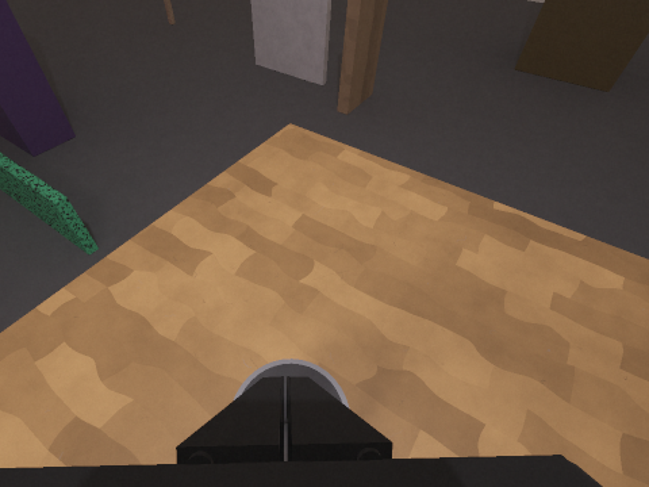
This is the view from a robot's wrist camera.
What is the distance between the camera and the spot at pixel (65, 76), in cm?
approximately 211 centimeters
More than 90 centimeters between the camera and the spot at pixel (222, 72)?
yes
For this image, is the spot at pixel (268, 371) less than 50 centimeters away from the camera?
yes
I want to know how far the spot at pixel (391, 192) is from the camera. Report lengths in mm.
approximately 477 millimeters
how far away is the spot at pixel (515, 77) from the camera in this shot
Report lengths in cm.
approximately 238 centimeters
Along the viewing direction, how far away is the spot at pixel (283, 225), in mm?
approximately 424 millimeters
